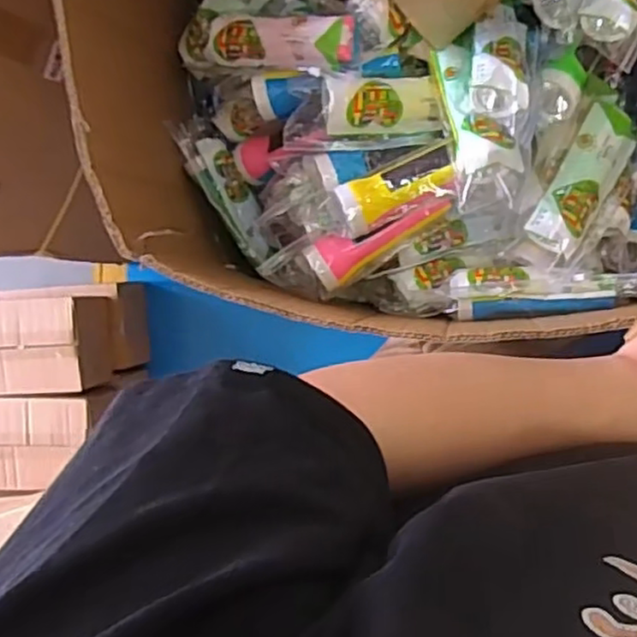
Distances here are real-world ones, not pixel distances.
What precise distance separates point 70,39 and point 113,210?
0.16 meters

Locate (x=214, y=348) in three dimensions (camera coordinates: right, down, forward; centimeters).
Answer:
(-23.1, 6.7, 162.2)

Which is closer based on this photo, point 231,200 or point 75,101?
point 75,101

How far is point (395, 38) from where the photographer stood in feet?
2.31

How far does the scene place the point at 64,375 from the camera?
4.128 feet

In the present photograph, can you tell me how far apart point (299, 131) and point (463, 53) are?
0.18m

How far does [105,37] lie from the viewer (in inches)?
27.73

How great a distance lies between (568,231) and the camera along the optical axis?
2.073 feet

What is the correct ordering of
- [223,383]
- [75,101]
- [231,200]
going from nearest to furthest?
1. [223,383]
2. [75,101]
3. [231,200]

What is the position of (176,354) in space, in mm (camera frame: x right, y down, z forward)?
(-308, 79, 1586)

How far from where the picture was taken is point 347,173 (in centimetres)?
71.6

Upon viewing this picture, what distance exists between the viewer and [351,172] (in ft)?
2.35

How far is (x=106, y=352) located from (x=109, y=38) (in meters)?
0.74

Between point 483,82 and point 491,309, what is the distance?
224 millimetres

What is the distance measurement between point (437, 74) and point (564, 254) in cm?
22.5

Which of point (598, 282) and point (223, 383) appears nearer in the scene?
point (223, 383)

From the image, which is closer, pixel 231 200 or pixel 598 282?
pixel 598 282

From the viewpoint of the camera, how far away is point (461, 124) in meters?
0.64

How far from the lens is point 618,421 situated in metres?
0.39

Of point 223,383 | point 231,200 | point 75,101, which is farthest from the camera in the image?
point 231,200

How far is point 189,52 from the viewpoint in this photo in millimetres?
822

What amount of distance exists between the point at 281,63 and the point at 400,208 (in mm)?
210

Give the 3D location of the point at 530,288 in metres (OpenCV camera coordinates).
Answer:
(0.219, -0.031, 0.670)
